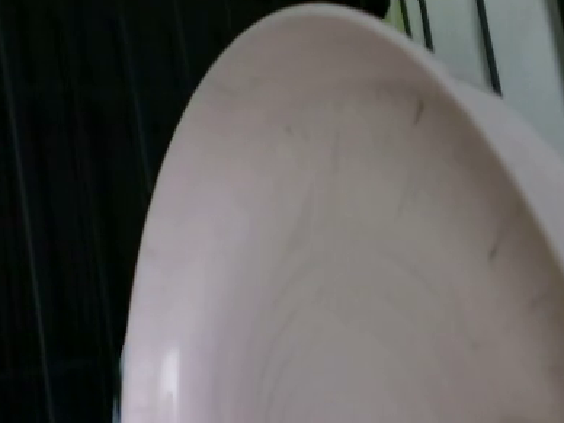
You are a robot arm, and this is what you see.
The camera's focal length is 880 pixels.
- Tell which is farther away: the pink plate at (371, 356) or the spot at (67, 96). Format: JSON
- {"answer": "spot at (67, 96)"}
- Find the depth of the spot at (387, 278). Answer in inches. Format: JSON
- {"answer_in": 7.1}
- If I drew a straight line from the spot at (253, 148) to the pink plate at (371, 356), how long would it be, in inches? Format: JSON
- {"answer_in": 2.4}
